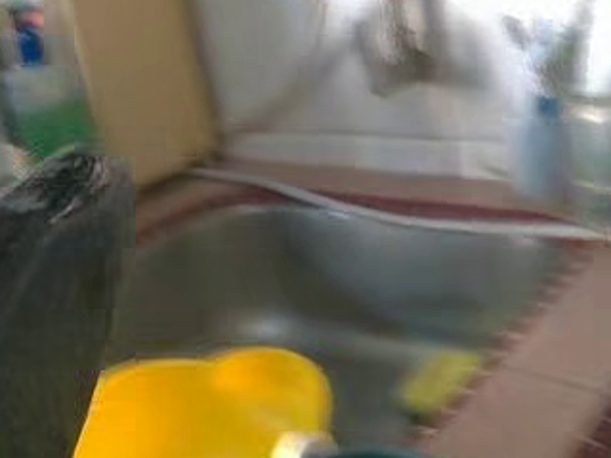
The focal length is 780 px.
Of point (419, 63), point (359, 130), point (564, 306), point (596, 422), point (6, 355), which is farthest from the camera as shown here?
point (359, 130)

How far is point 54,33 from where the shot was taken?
766 millimetres

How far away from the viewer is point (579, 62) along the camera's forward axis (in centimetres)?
57.0

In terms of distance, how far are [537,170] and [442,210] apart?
94 millimetres

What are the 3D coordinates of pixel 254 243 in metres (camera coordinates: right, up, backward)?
(-0.051, -0.013, -0.801)

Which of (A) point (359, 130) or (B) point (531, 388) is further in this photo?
(A) point (359, 130)

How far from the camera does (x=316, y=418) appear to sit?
0.318 m

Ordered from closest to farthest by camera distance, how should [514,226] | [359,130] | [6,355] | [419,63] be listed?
[6,355]
[514,226]
[419,63]
[359,130]

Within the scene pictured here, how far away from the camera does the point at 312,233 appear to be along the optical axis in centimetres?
76.1

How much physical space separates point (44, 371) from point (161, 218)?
0.718 metres

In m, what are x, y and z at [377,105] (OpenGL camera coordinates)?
(0.073, 0.125, -0.766)

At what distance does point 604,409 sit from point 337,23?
1.606 feet

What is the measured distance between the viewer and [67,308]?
0.079 m

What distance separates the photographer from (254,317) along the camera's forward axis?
0.821m

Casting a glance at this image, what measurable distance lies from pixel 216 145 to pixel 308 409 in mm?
631

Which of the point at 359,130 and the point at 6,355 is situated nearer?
the point at 6,355

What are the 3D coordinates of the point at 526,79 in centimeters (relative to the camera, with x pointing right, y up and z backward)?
(19.1, 13.0, -65.1)

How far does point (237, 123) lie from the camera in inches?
35.62

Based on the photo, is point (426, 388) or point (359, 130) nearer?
point (426, 388)

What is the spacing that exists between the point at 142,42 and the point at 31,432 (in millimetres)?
783

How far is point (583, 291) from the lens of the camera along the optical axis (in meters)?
0.493

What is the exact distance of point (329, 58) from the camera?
0.781 meters

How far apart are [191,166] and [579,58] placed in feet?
1.532
